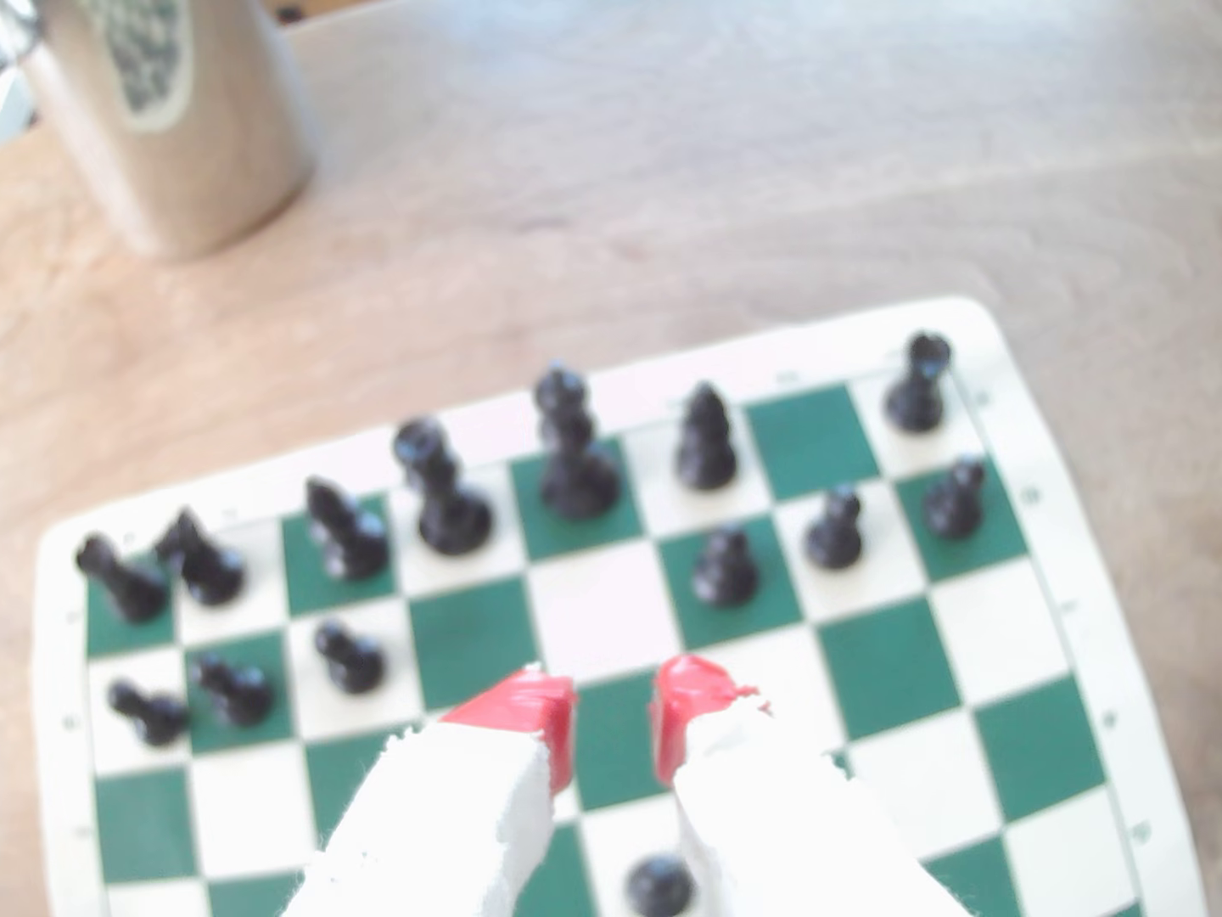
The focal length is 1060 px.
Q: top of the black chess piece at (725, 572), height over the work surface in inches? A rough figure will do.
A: 1 in
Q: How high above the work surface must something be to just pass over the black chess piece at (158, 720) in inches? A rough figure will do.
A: 1 in
